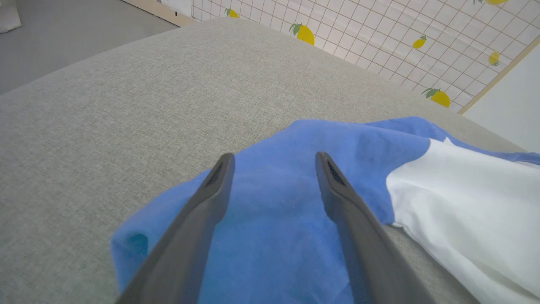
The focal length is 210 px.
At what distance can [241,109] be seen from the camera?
0.647 feet

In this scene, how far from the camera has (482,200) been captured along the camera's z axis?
0.17 meters

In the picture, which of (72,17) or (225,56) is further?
(72,17)

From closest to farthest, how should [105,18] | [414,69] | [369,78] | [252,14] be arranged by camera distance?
[369,78], [414,69], [252,14], [105,18]

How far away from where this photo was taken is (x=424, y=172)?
17.5 centimetres

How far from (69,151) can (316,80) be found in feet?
0.83

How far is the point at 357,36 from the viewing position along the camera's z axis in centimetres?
75.6

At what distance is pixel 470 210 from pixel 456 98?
2.686 feet

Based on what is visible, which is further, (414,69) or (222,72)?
(414,69)

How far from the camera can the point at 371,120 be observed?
231 mm

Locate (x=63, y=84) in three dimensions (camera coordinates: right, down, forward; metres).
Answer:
(-0.192, -0.055, 0.181)

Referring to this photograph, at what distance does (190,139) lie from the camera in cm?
16.3

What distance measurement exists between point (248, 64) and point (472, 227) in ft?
0.86

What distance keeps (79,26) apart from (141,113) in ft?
3.57

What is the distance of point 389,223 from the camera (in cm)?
15.5

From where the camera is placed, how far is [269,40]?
331mm

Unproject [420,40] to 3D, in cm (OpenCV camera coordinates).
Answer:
(51.1, -35.5, 68.9)

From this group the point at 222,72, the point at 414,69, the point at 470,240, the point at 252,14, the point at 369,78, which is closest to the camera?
the point at 470,240

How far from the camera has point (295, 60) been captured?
0.30 metres

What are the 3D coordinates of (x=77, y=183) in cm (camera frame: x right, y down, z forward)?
(-12.4, 2.5, 12.7)

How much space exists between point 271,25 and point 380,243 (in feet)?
3.07

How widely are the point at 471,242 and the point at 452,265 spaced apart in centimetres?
2.3

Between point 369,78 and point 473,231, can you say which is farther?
point 369,78
